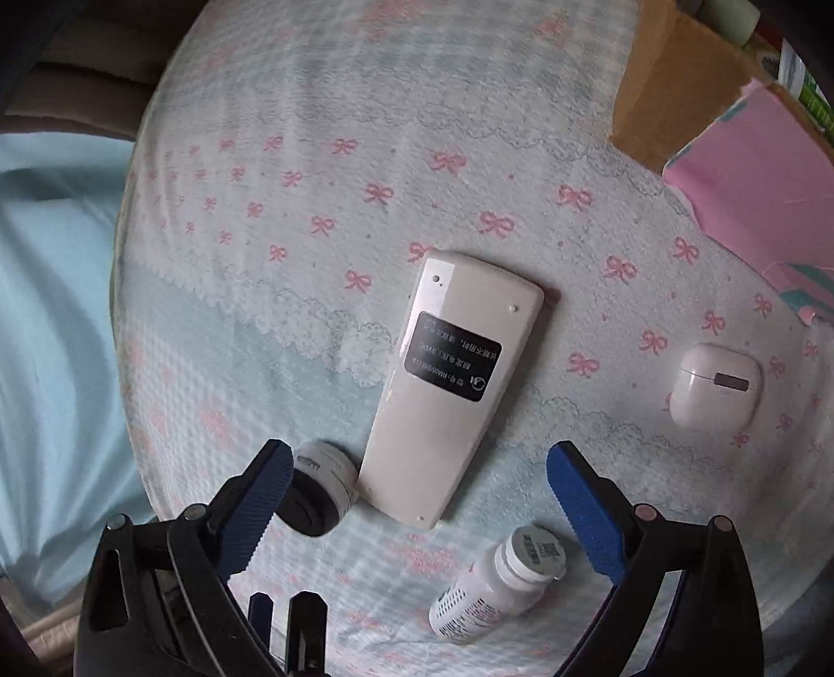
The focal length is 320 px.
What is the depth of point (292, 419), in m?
0.21
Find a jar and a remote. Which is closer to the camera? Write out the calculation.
Jar: at (320, 487), depth ≈ 16.9 cm
Remote: at (453, 385), depth ≈ 14.4 cm
Depths: 14.4 < 16.9
Answer: remote
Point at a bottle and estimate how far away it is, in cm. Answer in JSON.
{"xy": [495, 588], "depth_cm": 13.8}
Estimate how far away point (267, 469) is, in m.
0.09
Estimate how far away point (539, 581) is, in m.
0.13
